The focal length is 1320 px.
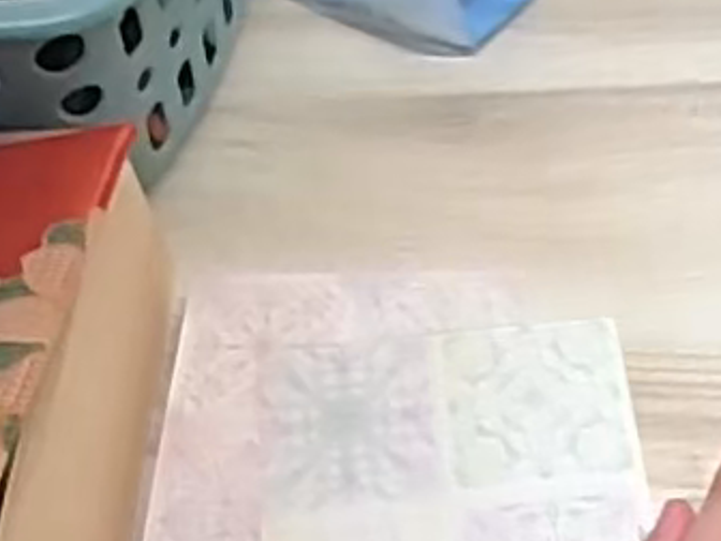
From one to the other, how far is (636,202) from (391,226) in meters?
0.07

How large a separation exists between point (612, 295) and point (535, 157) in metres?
0.06

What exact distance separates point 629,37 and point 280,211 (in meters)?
0.13

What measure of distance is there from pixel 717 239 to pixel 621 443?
78 mm

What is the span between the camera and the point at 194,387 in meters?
0.38

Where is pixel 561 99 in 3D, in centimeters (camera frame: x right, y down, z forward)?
(6.6, -5.6, 42.7)

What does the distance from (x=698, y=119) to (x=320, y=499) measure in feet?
0.57

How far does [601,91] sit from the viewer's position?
16.83 inches

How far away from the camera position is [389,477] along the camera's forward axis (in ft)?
1.15

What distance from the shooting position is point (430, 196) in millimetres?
411

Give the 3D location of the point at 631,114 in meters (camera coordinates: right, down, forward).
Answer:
(0.088, -0.050, 0.420)

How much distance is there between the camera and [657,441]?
1.159 feet

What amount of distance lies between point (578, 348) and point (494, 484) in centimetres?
4.6

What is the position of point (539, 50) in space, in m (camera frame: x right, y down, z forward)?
(0.061, -0.074, 0.439)

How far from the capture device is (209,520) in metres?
0.35

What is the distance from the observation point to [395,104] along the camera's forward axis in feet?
1.43

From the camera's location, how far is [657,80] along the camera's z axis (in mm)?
428

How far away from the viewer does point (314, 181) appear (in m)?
0.42
